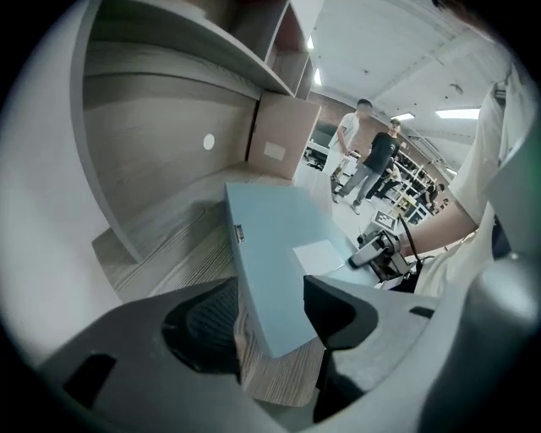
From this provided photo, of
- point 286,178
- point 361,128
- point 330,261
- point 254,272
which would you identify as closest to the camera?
point 254,272

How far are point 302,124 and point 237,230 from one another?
462 mm

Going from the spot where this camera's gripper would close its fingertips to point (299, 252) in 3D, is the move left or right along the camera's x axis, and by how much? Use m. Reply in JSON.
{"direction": "right", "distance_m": 0.037}

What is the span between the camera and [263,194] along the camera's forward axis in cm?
29.8

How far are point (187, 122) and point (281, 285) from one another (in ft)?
1.301

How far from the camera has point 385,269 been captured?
0.656 feet

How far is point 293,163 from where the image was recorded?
520 mm

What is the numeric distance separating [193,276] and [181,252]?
0.053 meters

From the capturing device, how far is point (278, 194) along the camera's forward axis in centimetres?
31.5

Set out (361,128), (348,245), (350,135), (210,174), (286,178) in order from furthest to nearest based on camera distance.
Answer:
(361,128)
(350,135)
(286,178)
(210,174)
(348,245)

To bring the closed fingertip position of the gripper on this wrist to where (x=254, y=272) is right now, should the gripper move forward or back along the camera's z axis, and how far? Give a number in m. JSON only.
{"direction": "forward", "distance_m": 0.047}

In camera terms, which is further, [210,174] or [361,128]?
[361,128]

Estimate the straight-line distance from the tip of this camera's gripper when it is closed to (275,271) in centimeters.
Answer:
6.0

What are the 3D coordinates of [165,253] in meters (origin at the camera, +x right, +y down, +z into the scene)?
(-0.185, 0.066, 0.180)

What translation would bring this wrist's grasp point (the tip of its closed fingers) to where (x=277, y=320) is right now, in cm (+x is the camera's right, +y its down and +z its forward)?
(-0.2, 6.4, 0.9)

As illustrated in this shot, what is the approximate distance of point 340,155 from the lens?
1.630 meters

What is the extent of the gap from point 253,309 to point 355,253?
22.2cm

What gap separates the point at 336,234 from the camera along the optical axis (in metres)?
0.260

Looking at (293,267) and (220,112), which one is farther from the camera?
(220,112)

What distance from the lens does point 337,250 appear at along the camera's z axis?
0.224 m

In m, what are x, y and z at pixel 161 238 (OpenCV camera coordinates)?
(-0.211, 0.043, 0.197)

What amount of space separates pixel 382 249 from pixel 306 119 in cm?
48.0

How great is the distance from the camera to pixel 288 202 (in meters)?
0.299

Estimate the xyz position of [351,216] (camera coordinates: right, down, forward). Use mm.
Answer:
(1350, 13, 1979)

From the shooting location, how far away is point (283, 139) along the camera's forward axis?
1.567 feet

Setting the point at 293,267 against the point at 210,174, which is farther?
the point at 210,174

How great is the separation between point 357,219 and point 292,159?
2.044 m
